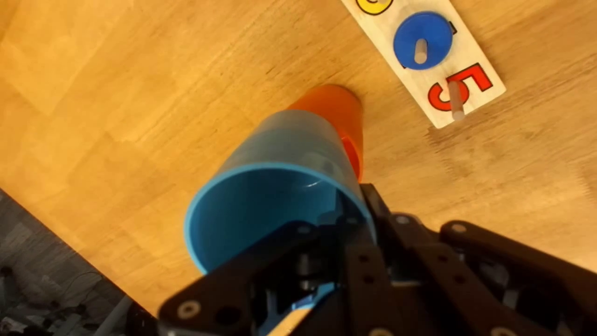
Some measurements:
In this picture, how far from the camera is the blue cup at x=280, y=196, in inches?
The camera is 8.3 inches from the blue cup at x=280, y=196.
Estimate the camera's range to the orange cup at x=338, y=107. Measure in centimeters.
The orange cup at x=338, y=107 sits about 24.6 centimeters away.
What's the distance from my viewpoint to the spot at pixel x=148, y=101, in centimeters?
Roughly 35.4 centimeters.
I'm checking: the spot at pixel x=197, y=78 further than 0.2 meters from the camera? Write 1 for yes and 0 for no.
1
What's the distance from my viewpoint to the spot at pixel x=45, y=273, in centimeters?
The camera is 262.0 centimeters from the spot at pixel x=45, y=273.
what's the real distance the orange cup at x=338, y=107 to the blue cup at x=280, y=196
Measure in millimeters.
Somewhere around 81 millimeters.
